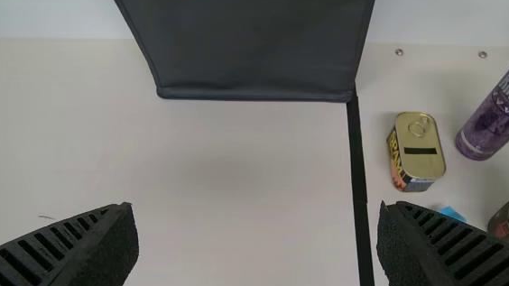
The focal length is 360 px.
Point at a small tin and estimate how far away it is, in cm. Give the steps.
Location: (418, 159)
Edges: (411, 112), (421, 192)
Size in the image = √((421 - 411)² + (192 - 112)²) = 81 px
Real size ≈ 11.0 cm
Distance from the camera = focal length · real size / size in the image = 360 · 11.0 / 81 = 48.9 cm
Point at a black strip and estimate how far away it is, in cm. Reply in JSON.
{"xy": [356, 141], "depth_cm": 51.6}
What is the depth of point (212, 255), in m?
0.441
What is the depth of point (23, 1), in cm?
53.4
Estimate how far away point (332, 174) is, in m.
0.492
